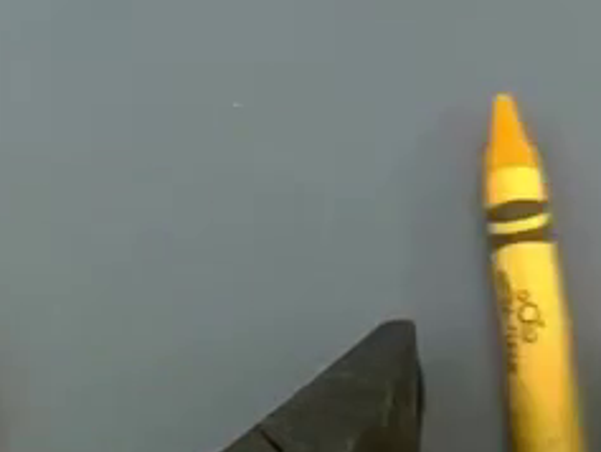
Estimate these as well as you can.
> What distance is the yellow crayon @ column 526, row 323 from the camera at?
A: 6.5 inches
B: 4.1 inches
B: 4.1 inches
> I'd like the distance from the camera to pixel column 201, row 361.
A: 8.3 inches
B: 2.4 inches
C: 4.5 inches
C: 4.5 inches
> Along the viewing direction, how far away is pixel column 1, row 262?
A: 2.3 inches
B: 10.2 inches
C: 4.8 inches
C: 4.8 inches
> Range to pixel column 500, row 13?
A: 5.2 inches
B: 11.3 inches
A: 5.2 inches
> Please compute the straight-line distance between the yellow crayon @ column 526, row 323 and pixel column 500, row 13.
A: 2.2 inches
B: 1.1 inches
A: 2.2 inches
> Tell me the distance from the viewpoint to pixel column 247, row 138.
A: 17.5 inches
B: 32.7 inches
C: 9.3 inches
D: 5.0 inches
D: 5.0 inches
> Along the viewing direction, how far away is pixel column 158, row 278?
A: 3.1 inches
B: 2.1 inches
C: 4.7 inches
C: 4.7 inches
